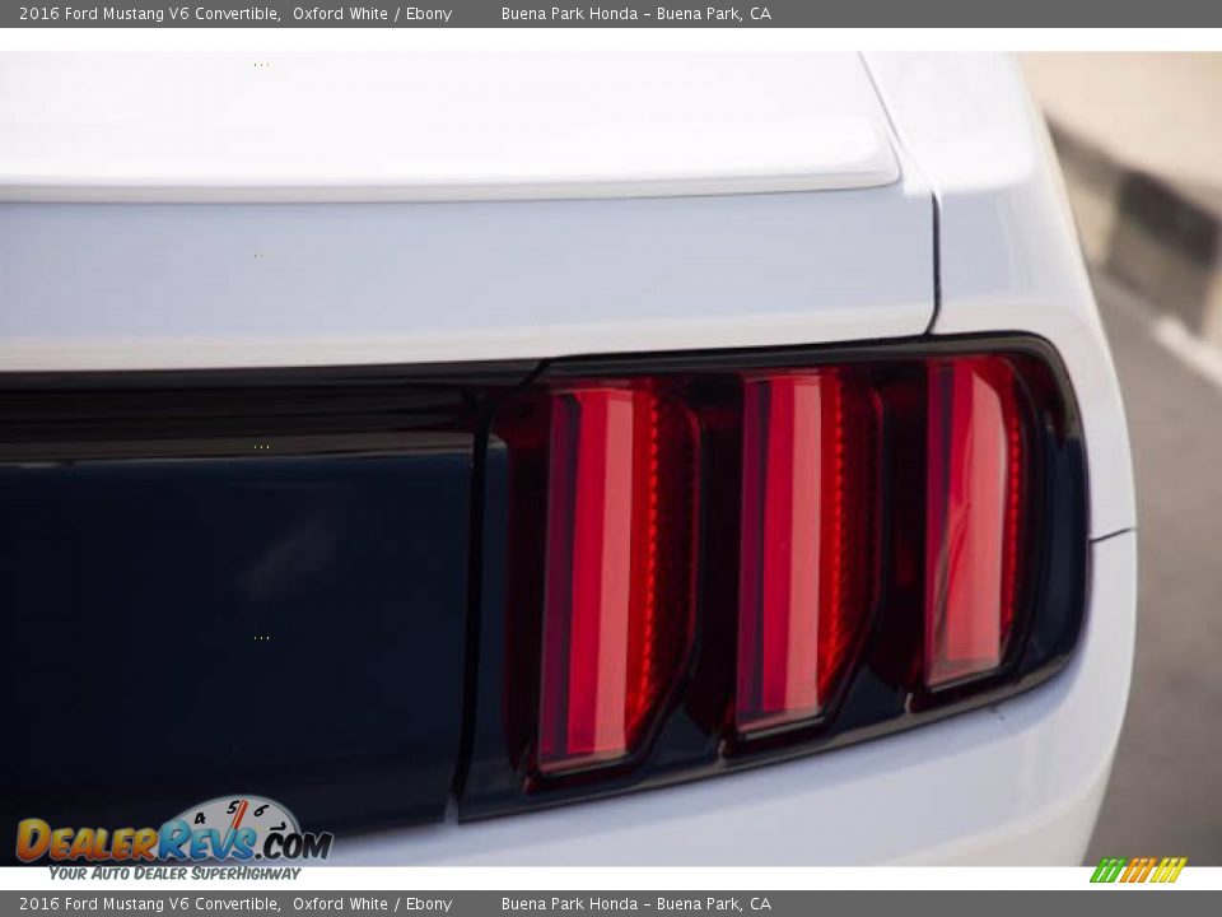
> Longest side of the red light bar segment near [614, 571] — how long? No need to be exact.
0.2 m
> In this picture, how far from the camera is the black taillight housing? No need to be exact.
1.3 m
